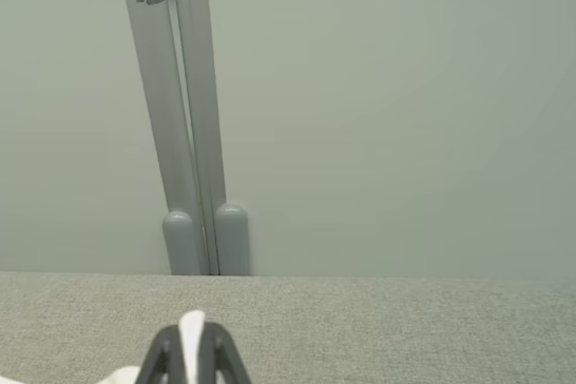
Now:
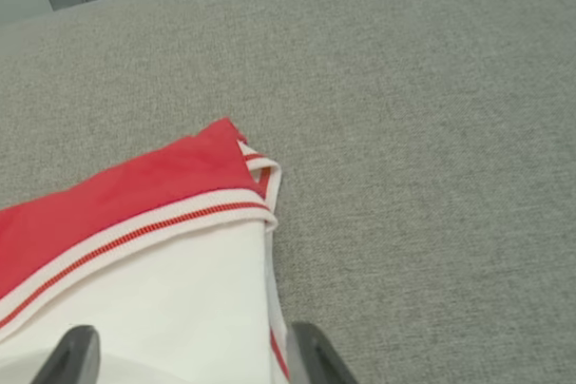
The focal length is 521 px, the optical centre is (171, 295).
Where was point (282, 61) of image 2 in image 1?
out of view
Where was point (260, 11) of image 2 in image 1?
out of view
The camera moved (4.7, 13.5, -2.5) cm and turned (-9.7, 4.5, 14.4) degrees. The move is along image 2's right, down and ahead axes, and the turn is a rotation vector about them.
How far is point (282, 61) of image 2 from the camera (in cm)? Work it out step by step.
Same point in image 1: out of view, so can't triangulate
Depth by eye ≈ 23.4 cm
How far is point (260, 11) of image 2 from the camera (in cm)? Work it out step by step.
Same point in image 1: out of view, so can't triangulate
Depth by eye ≈ 26.6 cm
